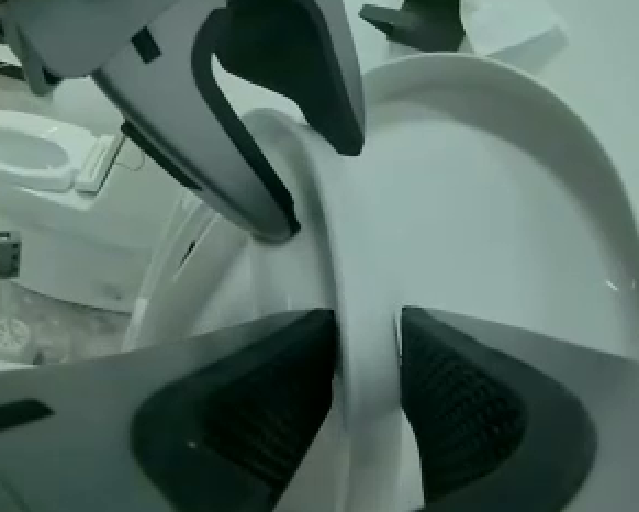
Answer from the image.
The real-world distance between the spot at 523,346 and the spot at 435,18 is approximately 437 millimetres.
Measured from the camera, the spot at 552,12 sits behind the spot at 321,36 by 118 millimetres.
The range from the camera to the spot at 523,346 is 79 millimetres.
From the look of it, the spot at 214,190 is 108 millimetres from the camera.
The spot at 435,18 appears at a camera distance of 342 millimetres.
The range from the camera to the spot at 236,185 is 111 millimetres.
